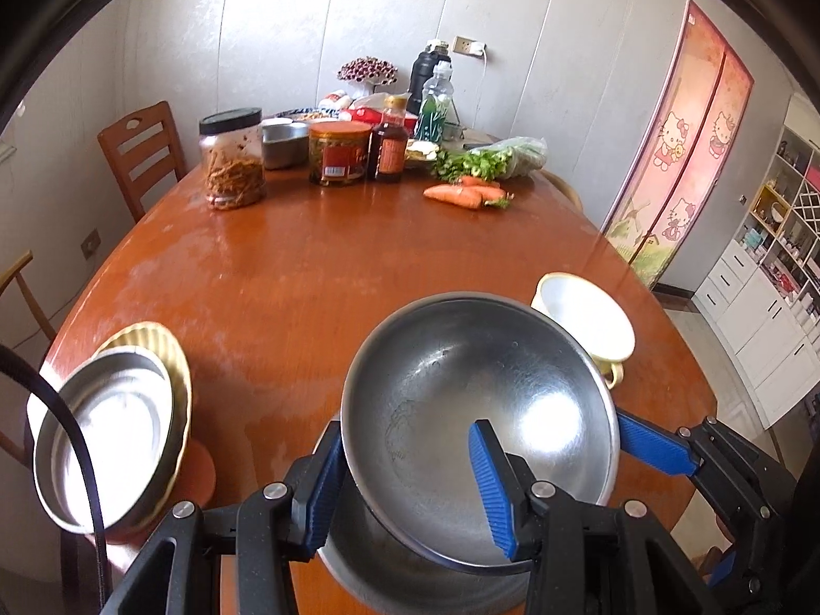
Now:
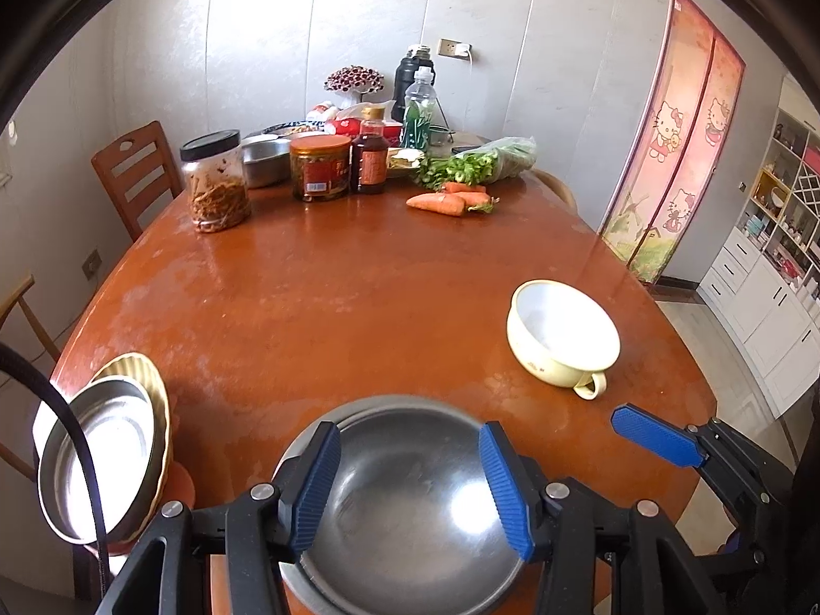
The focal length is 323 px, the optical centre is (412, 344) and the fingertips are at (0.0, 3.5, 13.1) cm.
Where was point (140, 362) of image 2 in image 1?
[154, 333]
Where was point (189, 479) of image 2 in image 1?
[209, 459]
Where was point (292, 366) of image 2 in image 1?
[316, 345]
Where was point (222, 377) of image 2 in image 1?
[241, 353]
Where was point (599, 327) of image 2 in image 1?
[616, 320]
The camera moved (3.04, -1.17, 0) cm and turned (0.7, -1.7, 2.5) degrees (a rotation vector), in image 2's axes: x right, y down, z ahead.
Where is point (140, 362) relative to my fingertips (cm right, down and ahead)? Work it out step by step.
Same point in image 1: (154, 333)
Lens distortion: too large to triangulate
Estimated depth ≈ 18.0 cm
Right of the camera ≈ -20.8 cm
Down from the camera ≈ 1.4 cm
From the fingertips = (right, down, depth) - fingertips = (-20.8, 1.4, 18.0) - (0.0, 3.5, 13.1) = (-20.8, -2.1, 4.9) cm
Between the fingers? no
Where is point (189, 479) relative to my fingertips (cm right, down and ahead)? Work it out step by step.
Same point in image 1: (209, 459)
Lens distortion: too large to triangulate
Estimated depth ≈ 15.7 cm
Right of the camera ≈ -14.3 cm
Down from the camera ≈ 8.7 cm
From the fingertips = (right, down, depth) - fingertips = (-14.3, 8.7, 15.7) - (0.0, 3.5, 13.1) = (-14.3, 5.2, 2.6) cm
Between the fingers? no
